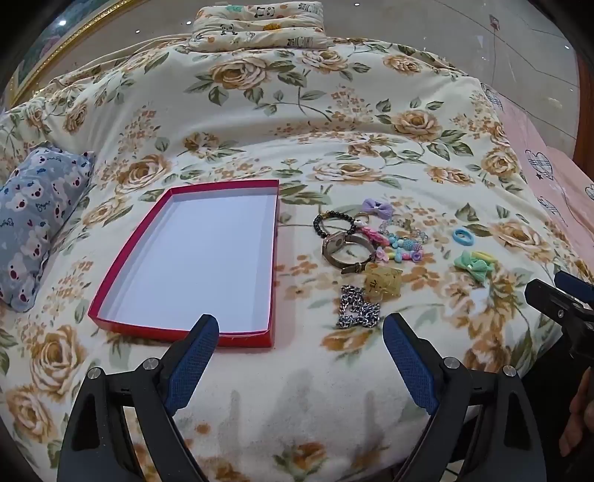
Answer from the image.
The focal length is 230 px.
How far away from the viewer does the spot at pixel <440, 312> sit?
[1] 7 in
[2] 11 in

1

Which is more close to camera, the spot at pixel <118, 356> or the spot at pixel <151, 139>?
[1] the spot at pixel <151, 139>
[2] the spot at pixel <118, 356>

2

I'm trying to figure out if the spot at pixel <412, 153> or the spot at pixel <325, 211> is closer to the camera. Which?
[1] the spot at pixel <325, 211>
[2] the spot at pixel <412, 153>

1

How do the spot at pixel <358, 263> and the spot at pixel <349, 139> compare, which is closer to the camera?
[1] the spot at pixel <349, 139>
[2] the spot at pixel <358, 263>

2

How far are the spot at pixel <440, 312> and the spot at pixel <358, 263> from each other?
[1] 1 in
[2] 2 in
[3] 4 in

3

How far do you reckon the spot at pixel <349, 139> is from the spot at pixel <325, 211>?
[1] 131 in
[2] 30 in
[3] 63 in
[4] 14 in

4

